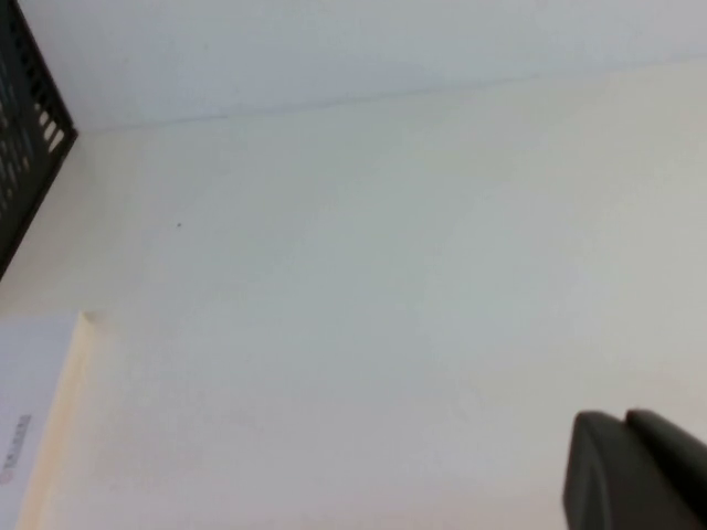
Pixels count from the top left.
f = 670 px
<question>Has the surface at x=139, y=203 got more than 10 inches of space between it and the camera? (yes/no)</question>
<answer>Yes</answer>
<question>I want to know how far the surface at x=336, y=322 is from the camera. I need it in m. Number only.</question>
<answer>0.392</answer>
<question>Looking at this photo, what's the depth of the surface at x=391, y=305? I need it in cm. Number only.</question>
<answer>39.7</answer>
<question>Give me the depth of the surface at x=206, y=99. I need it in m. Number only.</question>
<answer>0.592</answer>
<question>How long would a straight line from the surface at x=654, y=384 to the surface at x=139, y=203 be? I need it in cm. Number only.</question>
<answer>37.6</answer>
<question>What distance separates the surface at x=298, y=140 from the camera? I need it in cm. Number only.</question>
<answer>55.5</answer>
